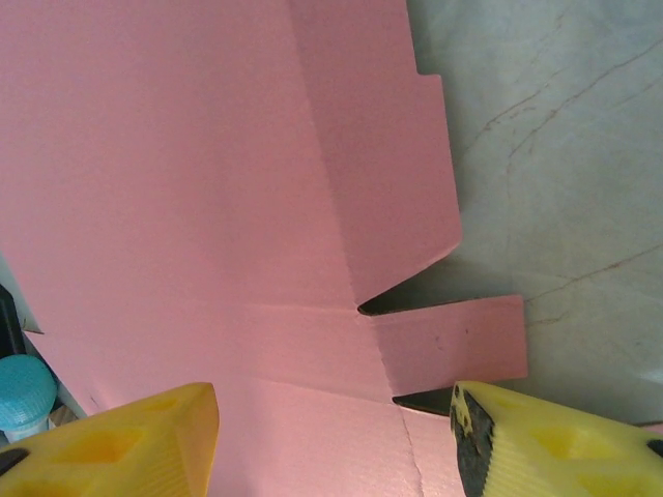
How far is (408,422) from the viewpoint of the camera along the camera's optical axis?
11.3 centimetres

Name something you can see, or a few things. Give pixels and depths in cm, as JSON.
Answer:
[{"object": "paper box", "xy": [208, 207], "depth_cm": 11.8}]

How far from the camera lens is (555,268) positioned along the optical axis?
0.279 feet

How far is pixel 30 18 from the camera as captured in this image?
12.7cm

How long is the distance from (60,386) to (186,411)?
313 mm

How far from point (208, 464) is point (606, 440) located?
76 mm

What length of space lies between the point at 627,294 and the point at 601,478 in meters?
0.039

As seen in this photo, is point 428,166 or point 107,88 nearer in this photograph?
point 428,166

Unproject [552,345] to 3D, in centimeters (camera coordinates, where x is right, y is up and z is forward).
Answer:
(5.2, -2.2, 9.3)

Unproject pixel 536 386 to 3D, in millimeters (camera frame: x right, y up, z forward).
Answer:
(52, -34, 100)

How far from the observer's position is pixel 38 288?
214 millimetres

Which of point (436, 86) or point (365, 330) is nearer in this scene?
point (436, 86)

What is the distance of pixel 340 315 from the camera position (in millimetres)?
107

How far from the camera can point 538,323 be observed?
9.3cm

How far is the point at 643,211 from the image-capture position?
73 millimetres

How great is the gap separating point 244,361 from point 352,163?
0.287ft

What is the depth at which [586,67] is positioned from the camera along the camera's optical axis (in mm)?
68

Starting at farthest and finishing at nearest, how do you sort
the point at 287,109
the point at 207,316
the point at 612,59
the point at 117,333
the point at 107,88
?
the point at 117,333
the point at 207,316
the point at 107,88
the point at 287,109
the point at 612,59
